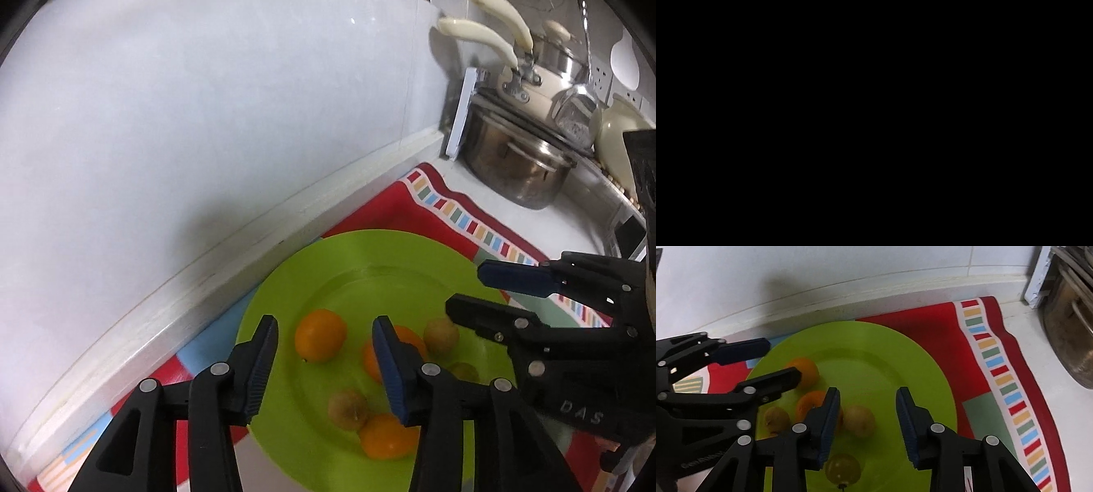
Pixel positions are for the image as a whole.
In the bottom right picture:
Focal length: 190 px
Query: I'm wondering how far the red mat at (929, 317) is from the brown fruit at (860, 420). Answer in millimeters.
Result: 144 millimeters
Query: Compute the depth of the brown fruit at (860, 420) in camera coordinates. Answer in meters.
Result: 0.137 meters
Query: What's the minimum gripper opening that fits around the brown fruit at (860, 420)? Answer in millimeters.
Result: 26 millimeters
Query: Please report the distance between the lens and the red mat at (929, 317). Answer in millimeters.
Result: 217 millimeters
